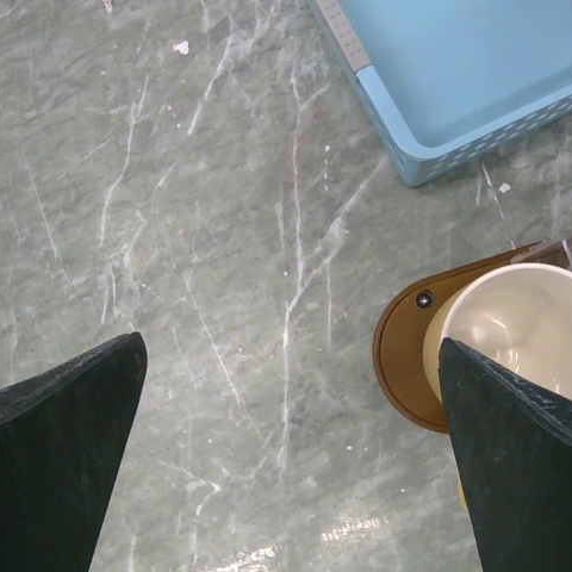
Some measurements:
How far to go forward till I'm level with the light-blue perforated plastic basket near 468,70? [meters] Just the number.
0.275
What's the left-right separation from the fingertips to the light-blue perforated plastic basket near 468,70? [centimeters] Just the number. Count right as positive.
11.7
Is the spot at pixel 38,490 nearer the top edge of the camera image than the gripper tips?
no
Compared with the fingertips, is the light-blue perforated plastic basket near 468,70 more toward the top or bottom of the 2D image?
top
